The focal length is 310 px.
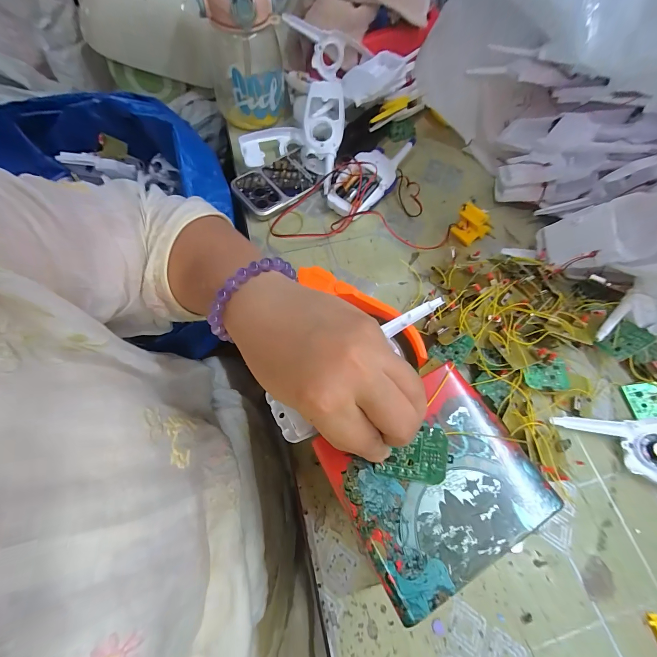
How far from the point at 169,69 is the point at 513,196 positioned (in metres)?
0.693

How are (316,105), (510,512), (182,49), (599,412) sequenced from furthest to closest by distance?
(182,49), (316,105), (599,412), (510,512)

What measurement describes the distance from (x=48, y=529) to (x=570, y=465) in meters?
0.376

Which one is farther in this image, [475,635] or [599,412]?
[599,412]

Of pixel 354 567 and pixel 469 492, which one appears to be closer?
pixel 469 492

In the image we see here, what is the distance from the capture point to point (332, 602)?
0.232 m

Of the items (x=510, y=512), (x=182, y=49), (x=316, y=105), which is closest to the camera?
(x=510, y=512)

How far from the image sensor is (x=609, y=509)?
261 millimetres

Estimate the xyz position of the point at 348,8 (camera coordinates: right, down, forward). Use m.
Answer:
(0.029, -0.460, 0.440)

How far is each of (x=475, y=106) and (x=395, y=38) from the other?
0.165 meters

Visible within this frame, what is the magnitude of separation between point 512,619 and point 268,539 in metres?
0.213

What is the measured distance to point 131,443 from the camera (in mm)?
200

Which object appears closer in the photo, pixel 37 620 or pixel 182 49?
pixel 37 620

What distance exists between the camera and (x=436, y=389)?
8.47 inches

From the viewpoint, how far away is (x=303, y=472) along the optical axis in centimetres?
27.3

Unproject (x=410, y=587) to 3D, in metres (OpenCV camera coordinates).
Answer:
(0.044, 0.140, 0.165)

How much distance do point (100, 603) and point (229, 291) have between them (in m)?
0.174

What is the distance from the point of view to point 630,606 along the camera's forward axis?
0.232m

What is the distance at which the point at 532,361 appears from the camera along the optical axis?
29.5cm

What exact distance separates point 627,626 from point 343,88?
25.79 inches

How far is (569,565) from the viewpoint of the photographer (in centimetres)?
24.4

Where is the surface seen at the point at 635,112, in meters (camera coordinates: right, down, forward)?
(0.381, -0.268, 0.379)

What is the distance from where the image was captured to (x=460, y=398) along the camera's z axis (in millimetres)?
212
